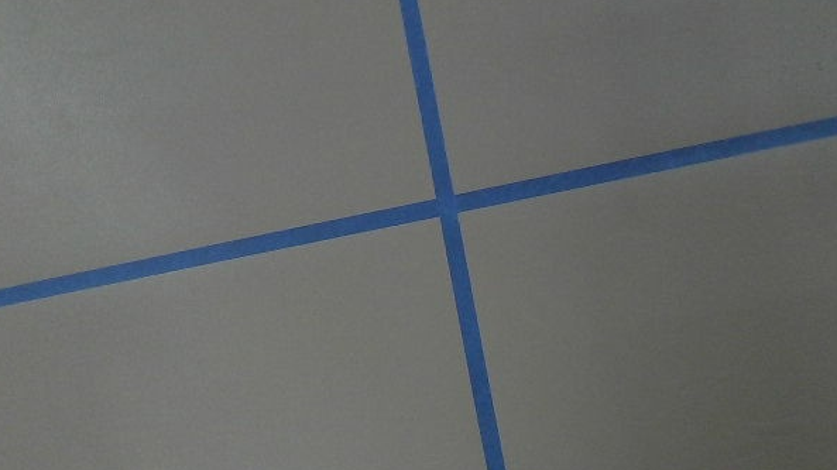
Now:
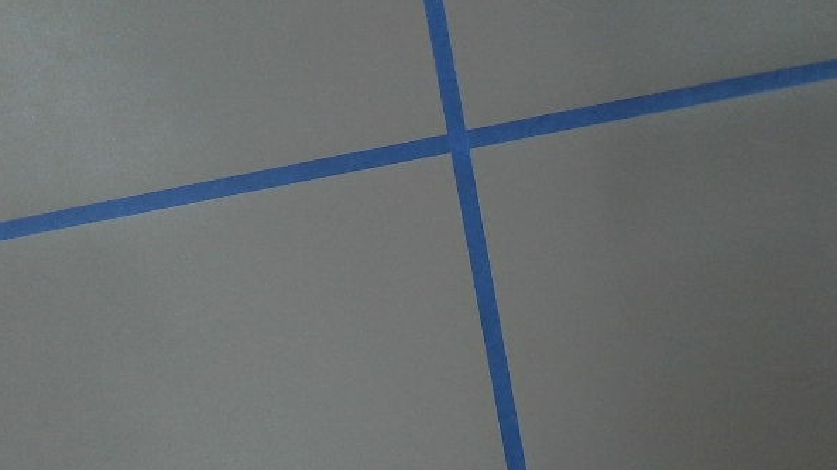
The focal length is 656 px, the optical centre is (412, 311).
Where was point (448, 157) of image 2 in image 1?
[436, 220]
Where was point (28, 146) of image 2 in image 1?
[30, 213]
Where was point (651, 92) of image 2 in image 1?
[633, 156]
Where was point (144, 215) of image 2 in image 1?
[142, 279]
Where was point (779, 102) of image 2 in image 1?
[759, 164]
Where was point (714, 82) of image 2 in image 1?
[695, 146]
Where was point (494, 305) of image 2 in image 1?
[484, 364]
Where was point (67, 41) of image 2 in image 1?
[67, 112]
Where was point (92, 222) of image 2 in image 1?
[92, 286]
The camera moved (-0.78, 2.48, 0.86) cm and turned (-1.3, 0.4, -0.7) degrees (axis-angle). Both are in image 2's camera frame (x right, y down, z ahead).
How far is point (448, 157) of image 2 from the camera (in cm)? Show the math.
Match in image 1: (436, 220)
Lens distortion: small
With the camera's turn undone = (436, 220) rotated by (1.3, -0.4, 0.7) degrees = (433, 205)
Disparity in y = 205 - 157 = 48 px
Pixels from centre = 205 - 311 = -106 px
Depth = (focal length * move down - pixels from centre * move ahead) / disparity = (656 * 2.48 - (-106) * 0.86) / 48 = (1626.88 - (-91.16)) / 48 = 1718.04 / 48 = 35.8 cm
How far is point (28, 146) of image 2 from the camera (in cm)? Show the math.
Match in image 1: (30, 213)
Lens distortion: small
With the camera's turn undone = (30, 213) rotated by (1.3, -0.4, 0.7) degrees = (24, 193)
Disparity in y = 193 - 146 = 47 px
Pixels from centre = 193 - 311 = -118 px
Depth = (focal length * move down - pixels from centre * move ahead) / disparity = (656 * 2.48 - (-118) * 0.86) / 47 = (1626.88 - (-101.48)) / 47 = 1728.36 / 47 = 36.8 cm
